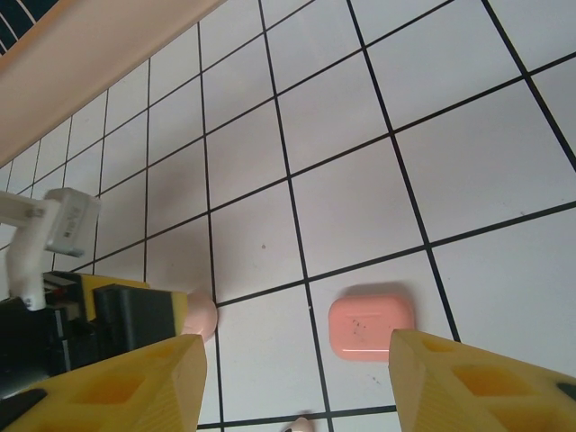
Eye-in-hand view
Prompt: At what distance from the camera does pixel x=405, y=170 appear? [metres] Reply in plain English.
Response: Seen from the camera, pixel x=405, y=170 lies at a depth of 0.279 metres.

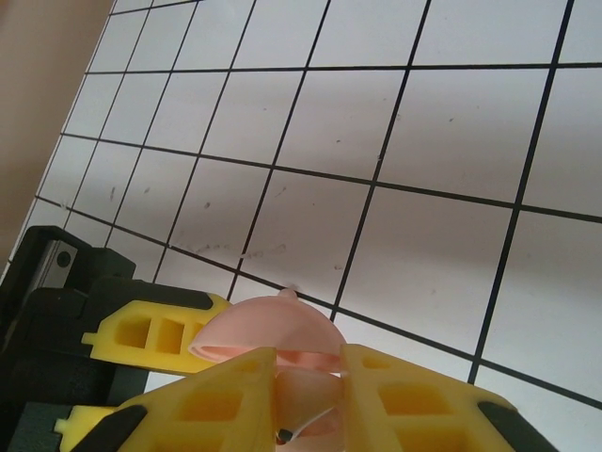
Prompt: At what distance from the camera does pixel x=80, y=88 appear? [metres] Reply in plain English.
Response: Seen from the camera, pixel x=80, y=88 lies at a depth of 0.558 metres.

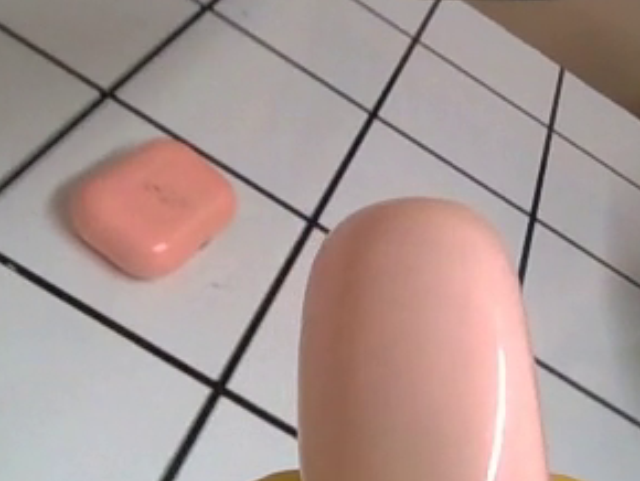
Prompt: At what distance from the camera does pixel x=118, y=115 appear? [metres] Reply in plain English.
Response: Seen from the camera, pixel x=118, y=115 lies at a depth of 0.361 metres.

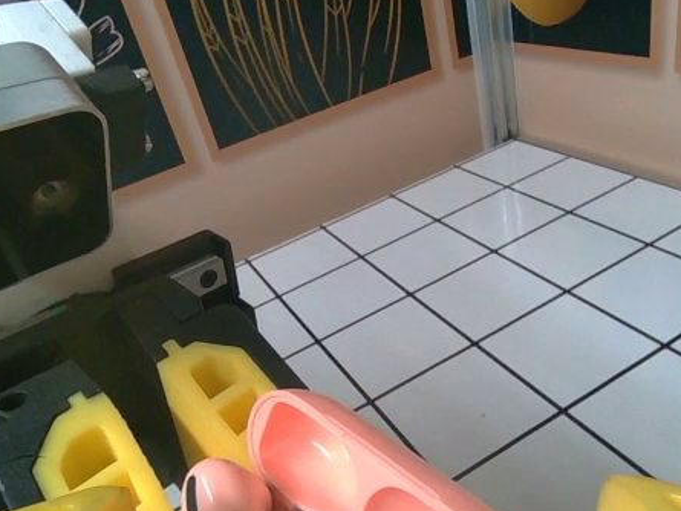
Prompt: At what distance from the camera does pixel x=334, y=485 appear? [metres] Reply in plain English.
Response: Seen from the camera, pixel x=334, y=485 lies at a depth of 0.104 metres.

